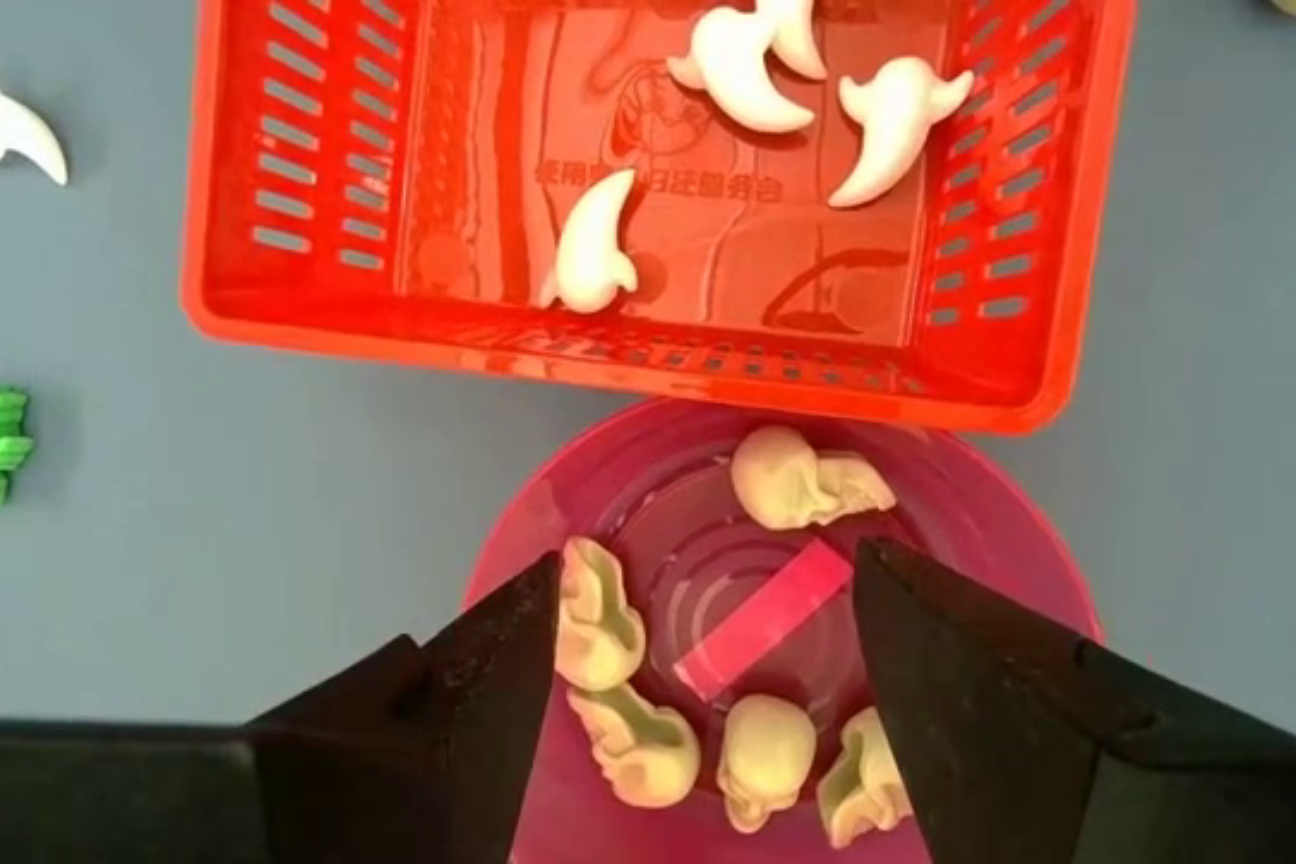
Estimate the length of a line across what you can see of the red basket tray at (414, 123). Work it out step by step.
Real size ≈ 15.2 cm
Edges: (188, 216), (1100, 216)
Size in pixels = 1100 - 188 = 912 px
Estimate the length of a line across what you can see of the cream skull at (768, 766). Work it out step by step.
Real size ≈ 1.9 cm
Edges: (722, 757), (807, 774)
Size in pixels = √((807 - 722)² + (774 - 757)²) = 87 px
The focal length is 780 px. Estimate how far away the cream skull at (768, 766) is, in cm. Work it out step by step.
Depth = focal length · real size / size in pixels = 780 · 1.9 / 87 = 17.0 cm
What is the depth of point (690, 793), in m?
0.18
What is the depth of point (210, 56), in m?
0.14
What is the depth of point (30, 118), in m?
0.20
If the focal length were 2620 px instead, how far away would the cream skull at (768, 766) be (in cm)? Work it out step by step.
Depth = focal length · real size / size in pixels = 2620 · 1.9 / 87 = 57.2 cm
